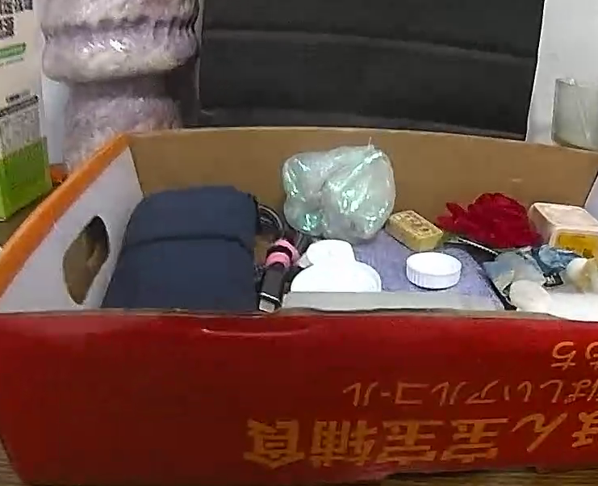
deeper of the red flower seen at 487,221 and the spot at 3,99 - the spot at 3,99
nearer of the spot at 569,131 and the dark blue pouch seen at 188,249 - the dark blue pouch seen at 188,249
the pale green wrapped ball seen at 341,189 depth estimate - 32.3cm
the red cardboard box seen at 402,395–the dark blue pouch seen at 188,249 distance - 13.9cm
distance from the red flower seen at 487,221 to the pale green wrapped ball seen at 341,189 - 9.2cm
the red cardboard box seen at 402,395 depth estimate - 17.1cm
